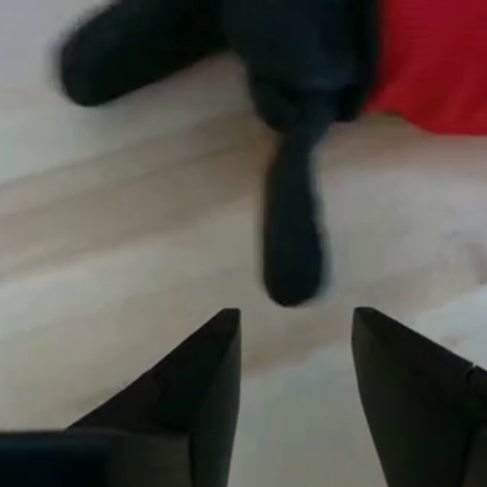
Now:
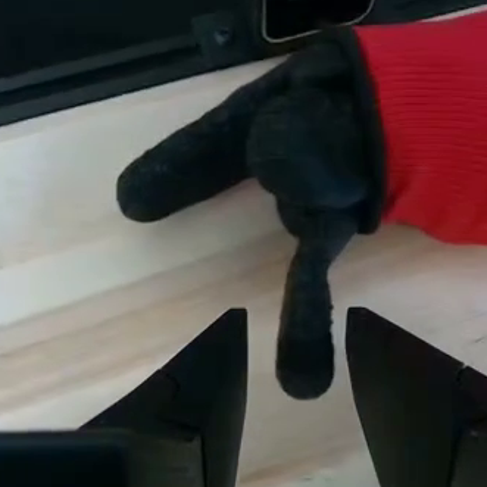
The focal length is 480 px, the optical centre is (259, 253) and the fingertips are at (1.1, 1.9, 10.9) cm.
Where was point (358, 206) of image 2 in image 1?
[344, 90]
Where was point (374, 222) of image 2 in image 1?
[356, 109]
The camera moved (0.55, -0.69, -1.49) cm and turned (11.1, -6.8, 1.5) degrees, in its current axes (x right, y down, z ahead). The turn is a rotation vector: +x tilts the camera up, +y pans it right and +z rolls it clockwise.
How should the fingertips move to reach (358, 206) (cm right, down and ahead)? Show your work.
In image 1: (344, 90)
Lens distortion: small
Without the rotation = (344, 90) rotated by (-11.1, 6.8, -1.5) degrees = (396, 183)
Parallax in x = 396 - 358 = 38 px
Pixels from centre = 396 - 259 = 137 px
Depth = (focal length * move right - pixels from centre * move ahead) / parallax = (480 * 0.55 - 137 * (-1.49)) / 38 = (264 - (-204.13)) / 38 = 468.13 / 38 = 12.3 cm
Right of the camera = (x - centre x) * depth / focal length = (358 - 259) * 12.3 / 480 = 2.5 cm
Down from the camera = (y - centre y) * depth / focal length = (206 - 253) * 12.3 / 480 = -1.2 cm
Offset = (right, down, depth) - fingertips = (2.5, -1.2, 12.3) - (1.1, 1.9, 10.9) = (1.4, -3.1, 1.4) cm
If I closed now, would that point be between the fingertips? no
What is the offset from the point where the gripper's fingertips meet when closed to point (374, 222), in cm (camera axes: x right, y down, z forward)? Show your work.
In image 1: (356, 109)
Lens distortion: small
Without the rotation = (356, 109) rotated by (-11.1, 6.8, -1.5) degrees = (410, 200)
Parallax in x = 410 - 374 = 36 px
Pixels from centre = 410 - 259 = 151 px
Depth = (focal length * move right - pixels from centre * move ahead) / parallax = (480 * 0.55 - 151 * (-1.49)) / 36 = (264 - (-224.99)) / 36 = 488.99 / 36 = 13.6 cm
Right of the camera = (x - centre x) * depth / focal length = (374 - 259) * 13.6 / 480 = 3.3 cm
Down from the camera = (y - centre y) * depth / focal length = (222 - 253) * 13.6 / 480 = -0.9 cm
Offset = (right, down, depth) - fingertips = (3.3, -0.9, 13.6) - (1.1, 1.9, 10.9) = (2.2, -2.8, 2.7) cm
If I closed now, would that point be between the fingertips? no
